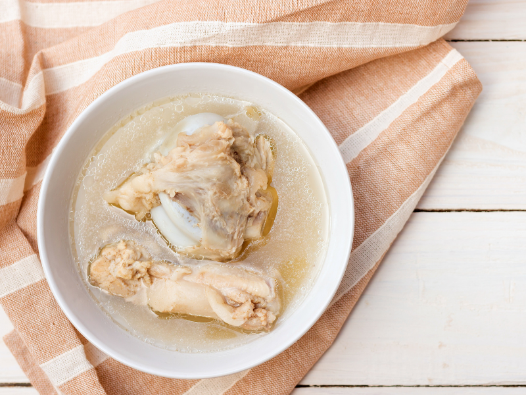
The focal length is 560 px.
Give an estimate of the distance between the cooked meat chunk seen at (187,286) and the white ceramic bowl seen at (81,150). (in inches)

3.7 inches

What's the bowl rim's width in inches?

6.4 inches

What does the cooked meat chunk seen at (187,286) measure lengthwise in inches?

4.1 inches

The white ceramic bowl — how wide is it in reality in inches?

6.7 inches

